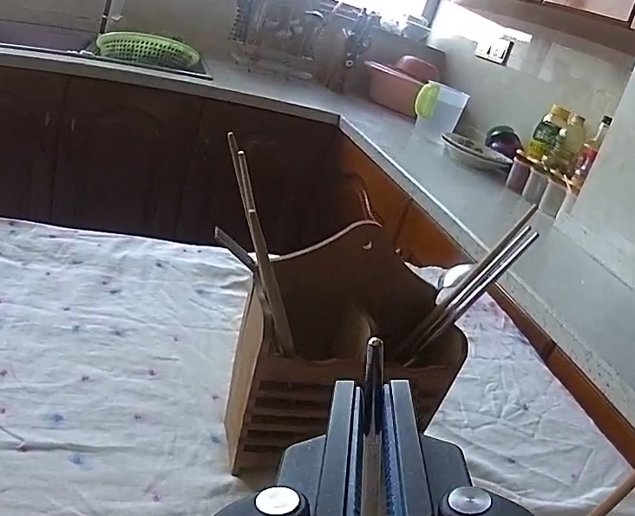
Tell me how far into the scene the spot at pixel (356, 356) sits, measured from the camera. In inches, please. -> 14.3 inches
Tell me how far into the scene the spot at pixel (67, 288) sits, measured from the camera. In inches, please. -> 20.3 inches
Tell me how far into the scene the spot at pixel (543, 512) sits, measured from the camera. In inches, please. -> 16.8 inches
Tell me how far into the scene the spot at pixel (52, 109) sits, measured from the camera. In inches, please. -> 47.3 inches
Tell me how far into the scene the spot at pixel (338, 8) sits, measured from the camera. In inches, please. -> 68.2 inches
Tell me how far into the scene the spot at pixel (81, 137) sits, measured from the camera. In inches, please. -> 49.9 inches
